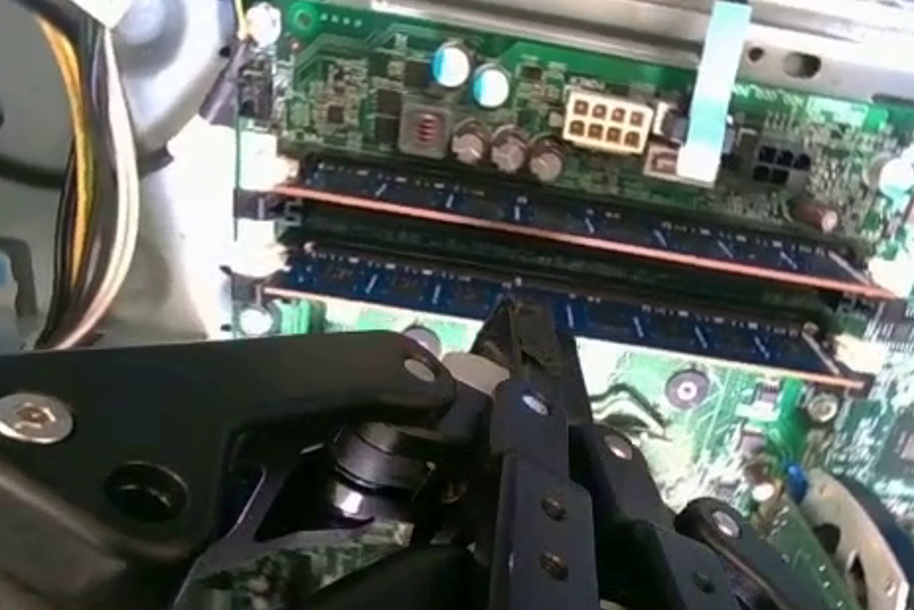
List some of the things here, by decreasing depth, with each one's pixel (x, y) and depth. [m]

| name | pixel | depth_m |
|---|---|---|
| black cable | [62, 295] | 0.192 |
| white plastic connector | [863, 356] | 0.192 |
| black cable | [224, 89] | 0.178 |
| blue RAM stick | [326, 273] | 0.178 |
| white plastic connector | [593, 121] | 0.172 |

